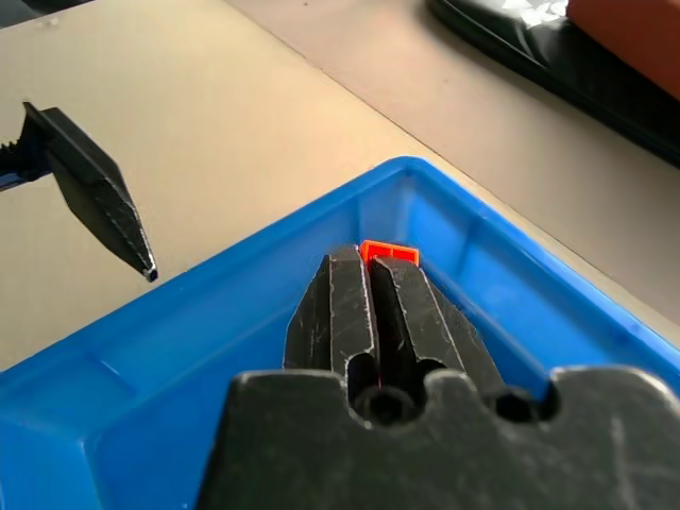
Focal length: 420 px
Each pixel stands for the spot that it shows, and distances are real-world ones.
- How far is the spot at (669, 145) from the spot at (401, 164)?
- 20.2 centimetres
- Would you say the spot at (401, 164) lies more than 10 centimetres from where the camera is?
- yes
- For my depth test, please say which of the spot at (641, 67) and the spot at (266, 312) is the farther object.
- the spot at (641, 67)
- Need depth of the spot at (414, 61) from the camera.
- 36.6 centimetres
